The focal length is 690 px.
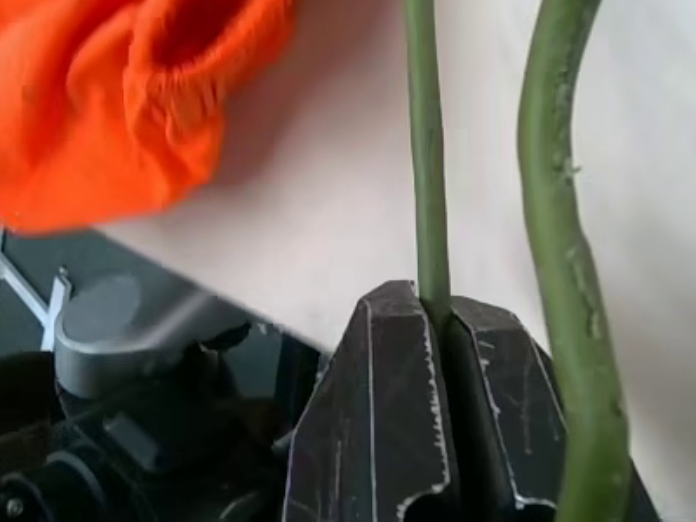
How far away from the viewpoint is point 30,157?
0.191 meters

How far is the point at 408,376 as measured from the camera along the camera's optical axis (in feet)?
0.219

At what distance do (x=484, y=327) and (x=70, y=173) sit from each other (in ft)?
0.494

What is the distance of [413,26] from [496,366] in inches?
1.77

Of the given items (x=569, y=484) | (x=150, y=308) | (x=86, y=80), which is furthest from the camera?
(x=150, y=308)

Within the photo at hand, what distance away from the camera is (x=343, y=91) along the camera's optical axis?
18.0cm

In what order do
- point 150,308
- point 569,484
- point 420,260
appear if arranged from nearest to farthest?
point 569,484
point 420,260
point 150,308

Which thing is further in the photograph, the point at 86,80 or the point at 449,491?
the point at 86,80

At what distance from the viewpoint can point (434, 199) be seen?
0.085 m

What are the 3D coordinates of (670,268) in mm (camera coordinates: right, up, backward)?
(66, -2, -138)

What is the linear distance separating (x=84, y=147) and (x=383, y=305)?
135 mm

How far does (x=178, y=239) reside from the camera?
231mm

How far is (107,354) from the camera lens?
0.386m

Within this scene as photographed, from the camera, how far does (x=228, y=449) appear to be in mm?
336

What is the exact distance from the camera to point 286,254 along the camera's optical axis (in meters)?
0.202

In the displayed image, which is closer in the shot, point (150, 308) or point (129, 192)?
point (129, 192)

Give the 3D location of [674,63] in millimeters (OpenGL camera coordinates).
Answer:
(66, 40, -136)

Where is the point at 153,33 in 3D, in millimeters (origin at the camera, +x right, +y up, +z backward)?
(-42, 49, -151)

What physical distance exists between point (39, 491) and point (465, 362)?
0.268 m

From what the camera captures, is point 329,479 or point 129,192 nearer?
point 329,479

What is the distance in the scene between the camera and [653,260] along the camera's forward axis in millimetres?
140

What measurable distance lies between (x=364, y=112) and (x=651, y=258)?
80 mm

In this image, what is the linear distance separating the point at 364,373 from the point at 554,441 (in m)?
0.019
